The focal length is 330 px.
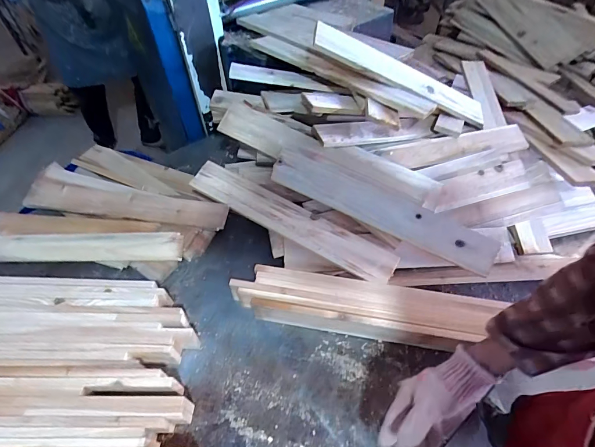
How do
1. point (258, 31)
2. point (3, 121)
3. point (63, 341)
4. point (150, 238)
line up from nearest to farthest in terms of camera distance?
point (63, 341) < point (150, 238) < point (258, 31) < point (3, 121)

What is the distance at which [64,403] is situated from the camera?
521 millimetres

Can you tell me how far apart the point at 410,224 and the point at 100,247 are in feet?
2.17

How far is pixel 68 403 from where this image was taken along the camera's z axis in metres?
0.52

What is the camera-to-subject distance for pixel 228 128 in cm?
76.2

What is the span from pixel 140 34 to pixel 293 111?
528mm

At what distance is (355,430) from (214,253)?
46.0cm

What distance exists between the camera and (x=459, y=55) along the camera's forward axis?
121.6 centimetres

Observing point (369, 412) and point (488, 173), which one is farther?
point (488, 173)

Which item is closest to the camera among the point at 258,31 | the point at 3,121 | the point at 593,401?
the point at 593,401

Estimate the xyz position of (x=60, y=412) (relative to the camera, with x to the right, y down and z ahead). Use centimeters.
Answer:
(-37.2, 29.6, 51.2)

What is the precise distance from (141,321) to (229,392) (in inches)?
8.17

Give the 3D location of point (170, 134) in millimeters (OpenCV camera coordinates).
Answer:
(-506, -353, 1301)

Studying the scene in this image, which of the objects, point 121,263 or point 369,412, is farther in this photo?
point 121,263

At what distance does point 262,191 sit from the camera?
2.455ft

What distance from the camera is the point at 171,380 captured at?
54.7 centimetres

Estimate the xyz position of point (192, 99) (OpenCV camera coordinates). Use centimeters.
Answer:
(-33.5, -39.7, 104.3)

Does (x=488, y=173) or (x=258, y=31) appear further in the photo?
(x=258, y=31)

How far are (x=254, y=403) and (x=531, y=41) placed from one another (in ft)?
4.66

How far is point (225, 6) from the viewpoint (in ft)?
3.01

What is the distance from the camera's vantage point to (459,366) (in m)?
0.41

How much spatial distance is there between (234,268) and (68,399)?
36.6cm

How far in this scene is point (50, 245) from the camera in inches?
29.43
